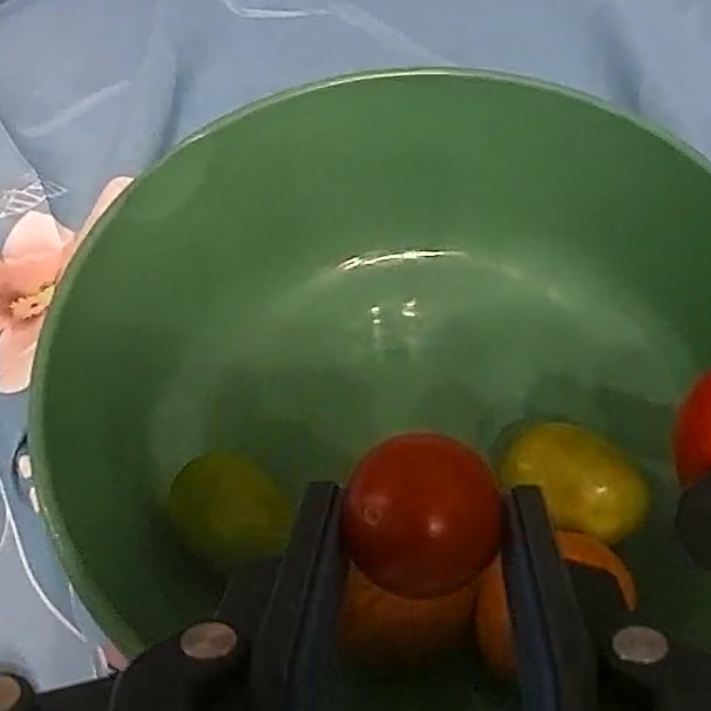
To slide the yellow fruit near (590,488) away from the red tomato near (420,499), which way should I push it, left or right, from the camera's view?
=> Right
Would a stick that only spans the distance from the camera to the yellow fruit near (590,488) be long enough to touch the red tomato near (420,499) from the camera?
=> Yes
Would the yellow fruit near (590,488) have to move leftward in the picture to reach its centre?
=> Yes
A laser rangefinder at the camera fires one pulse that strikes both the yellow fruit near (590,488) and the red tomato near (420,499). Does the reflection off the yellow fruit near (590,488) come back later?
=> Yes
